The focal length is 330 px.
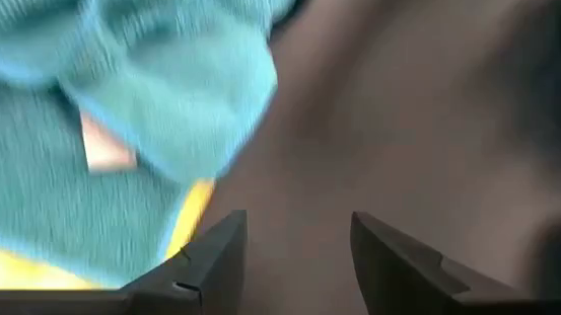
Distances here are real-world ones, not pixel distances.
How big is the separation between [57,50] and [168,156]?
5.4cm

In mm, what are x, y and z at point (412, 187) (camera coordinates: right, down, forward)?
(89, 21, 222)

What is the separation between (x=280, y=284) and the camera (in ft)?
0.568

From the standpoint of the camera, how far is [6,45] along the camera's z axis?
10.7cm

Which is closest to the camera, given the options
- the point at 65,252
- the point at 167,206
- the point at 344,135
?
the point at 65,252

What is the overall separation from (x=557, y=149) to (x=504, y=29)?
0.121 meters

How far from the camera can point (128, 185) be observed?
0.145 meters

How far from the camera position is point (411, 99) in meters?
0.249

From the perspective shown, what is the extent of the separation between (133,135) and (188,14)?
0.227ft

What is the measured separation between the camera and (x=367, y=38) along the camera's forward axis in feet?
0.835

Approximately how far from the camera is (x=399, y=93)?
0.246m

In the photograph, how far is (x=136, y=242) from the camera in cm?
14.6

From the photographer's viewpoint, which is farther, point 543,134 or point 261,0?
point 543,134

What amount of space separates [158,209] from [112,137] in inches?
1.59

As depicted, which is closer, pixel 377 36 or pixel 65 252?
pixel 65 252

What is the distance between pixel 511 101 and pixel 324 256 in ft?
0.741

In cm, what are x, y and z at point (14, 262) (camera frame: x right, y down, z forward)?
(-10.8, 4.3, 12.8)

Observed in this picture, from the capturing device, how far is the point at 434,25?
0.286 m

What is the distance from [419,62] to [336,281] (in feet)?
0.604

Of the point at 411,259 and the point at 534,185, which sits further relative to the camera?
the point at 534,185

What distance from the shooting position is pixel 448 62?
27.6 centimetres

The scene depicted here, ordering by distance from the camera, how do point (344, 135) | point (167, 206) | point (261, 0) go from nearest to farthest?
point (167, 206)
point (261, 0)
point (344, 135)

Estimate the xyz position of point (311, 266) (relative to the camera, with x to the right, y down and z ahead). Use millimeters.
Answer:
(17, 61, 182)
